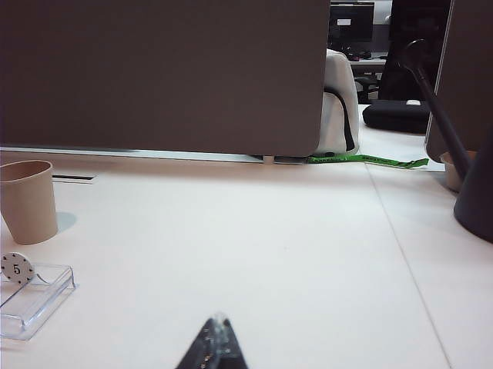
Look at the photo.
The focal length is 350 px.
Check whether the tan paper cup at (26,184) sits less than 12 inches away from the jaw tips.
no
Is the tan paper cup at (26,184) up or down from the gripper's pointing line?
down
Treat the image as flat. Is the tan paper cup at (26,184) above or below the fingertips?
above
